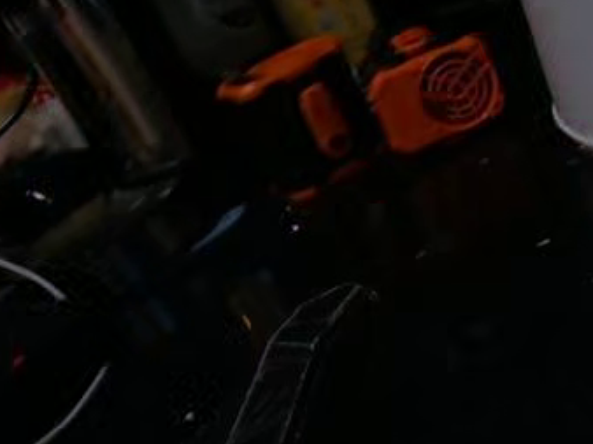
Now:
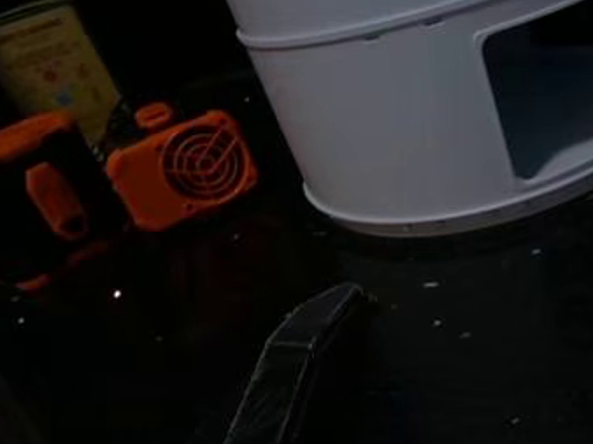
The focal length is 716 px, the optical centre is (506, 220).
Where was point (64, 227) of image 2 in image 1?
[330, 144]
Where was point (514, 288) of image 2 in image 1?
out of view
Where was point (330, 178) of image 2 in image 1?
[587, 104]
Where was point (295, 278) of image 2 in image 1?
[549, 206]
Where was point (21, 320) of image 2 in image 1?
[296, 227]
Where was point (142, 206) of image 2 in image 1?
[399, 127]
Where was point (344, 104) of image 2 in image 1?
out of view
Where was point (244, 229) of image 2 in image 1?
[493, 154]
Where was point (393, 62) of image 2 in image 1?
out of view
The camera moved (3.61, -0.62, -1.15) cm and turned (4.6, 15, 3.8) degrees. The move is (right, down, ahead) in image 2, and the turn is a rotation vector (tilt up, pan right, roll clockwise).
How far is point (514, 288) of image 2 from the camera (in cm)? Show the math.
Match in image 1: out of view, so can't triangulate
Estimated depth ≈ 30.8 cm
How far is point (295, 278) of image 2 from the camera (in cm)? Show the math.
Match in image 1: (549, 206)
Lens distortion: small
Corrected for the turn = (549, 206) rotated by (-4.6, -15, -3.8) degrees = (360, 268)
Parallax in x = 360 − 295 = 65 px
Pixels from centre = 360 − 506 = -146 px
Depth = (focal length × move right − pixels from centre × move ahead) ÷ parallax = (716 × 3.61 − (-146) × (-1.15)) ÷ 65 = (2584.76 − 167.9) ÷ 65 = 2416.86 ÷ 65 = 37.2 cm
